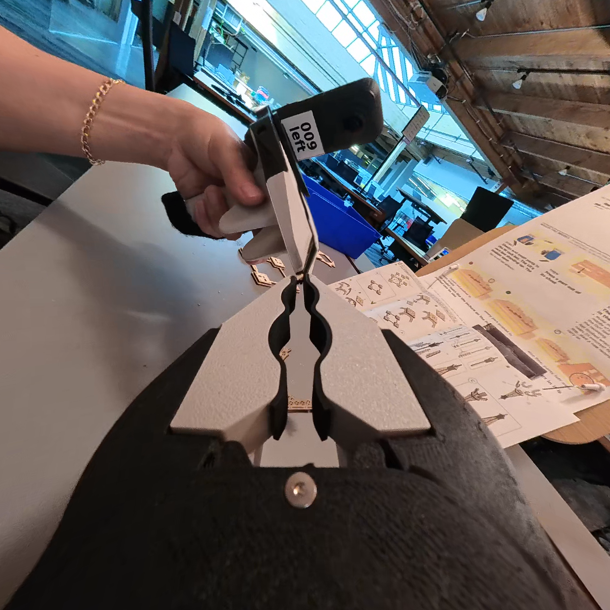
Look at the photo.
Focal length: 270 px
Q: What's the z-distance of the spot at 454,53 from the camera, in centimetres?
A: 423.0 centimetres
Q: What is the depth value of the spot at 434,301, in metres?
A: 0.463 metres
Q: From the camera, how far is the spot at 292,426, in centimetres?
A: 23.6 centimetres
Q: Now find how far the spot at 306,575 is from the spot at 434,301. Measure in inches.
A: 18.9 inches
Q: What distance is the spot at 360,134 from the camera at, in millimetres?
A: 231 millimetres
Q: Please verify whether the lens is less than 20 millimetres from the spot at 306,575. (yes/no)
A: no
